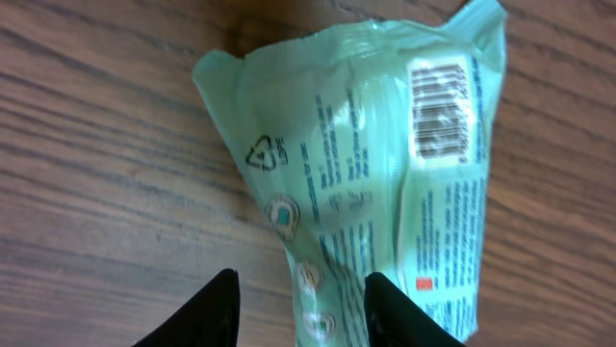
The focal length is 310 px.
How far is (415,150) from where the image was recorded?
97 mm

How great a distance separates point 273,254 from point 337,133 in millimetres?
56

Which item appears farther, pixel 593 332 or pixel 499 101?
pixel 593 332

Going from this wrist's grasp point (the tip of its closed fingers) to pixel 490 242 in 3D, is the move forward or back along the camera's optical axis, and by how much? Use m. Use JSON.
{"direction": "forward", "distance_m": 0.037}

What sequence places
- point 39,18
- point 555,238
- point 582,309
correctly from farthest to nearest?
point 582,309 → point 555,238 → point 39,18

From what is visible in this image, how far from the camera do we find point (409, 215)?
0.105m

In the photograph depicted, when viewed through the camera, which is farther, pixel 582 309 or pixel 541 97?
pixel 582 309

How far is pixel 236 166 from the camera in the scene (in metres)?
0.102

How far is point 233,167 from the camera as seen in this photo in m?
0.102

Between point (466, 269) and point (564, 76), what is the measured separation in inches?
2.96

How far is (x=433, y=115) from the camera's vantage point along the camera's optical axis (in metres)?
0.093

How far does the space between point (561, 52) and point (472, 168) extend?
46 millimetres

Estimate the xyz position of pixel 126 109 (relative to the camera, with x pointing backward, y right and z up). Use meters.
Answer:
(-0.090, -0.052, 0.018)

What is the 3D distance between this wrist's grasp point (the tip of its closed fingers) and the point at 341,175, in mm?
36

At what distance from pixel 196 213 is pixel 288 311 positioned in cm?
6.1

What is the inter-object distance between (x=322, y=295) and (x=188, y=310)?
0.052 m

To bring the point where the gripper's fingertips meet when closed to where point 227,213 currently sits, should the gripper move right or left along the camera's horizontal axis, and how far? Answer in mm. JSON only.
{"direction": "left", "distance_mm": 27}

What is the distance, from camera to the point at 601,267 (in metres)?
0.148

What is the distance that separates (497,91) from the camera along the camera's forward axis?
0.099 meters

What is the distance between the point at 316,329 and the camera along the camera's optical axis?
110 mm

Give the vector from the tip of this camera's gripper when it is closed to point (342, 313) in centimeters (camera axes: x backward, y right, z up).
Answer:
(-1.4, 1.3, -1.5)

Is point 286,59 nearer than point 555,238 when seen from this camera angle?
Yes

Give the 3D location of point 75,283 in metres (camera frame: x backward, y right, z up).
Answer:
(-0.114, -0.085, -0.041)

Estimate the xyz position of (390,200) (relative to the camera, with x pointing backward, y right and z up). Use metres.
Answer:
(-0.101, 0.028, -0.009)

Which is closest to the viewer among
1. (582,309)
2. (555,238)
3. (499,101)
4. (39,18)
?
(39,18)

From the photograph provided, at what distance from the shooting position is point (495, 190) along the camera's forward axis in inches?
4.72

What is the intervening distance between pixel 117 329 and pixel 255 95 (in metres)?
0.112
